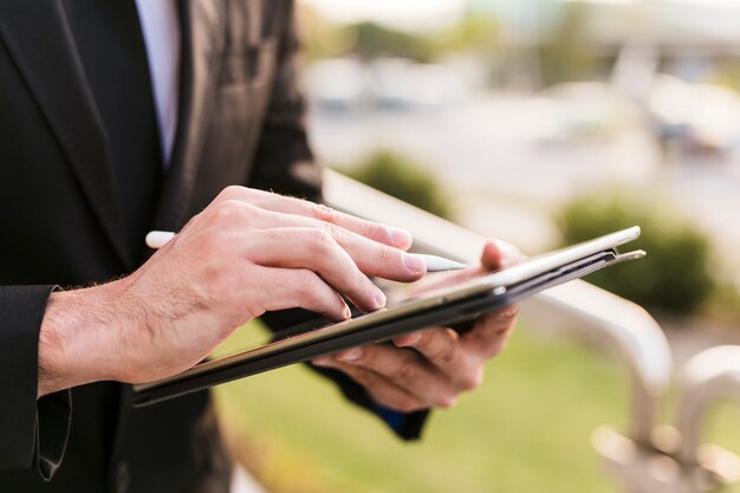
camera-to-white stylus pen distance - 0.606 metres
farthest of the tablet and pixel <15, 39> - Pixel <15, 39>
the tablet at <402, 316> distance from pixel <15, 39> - 0.286 metres
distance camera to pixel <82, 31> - 0.747 metres
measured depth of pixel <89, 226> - 0.741 metres
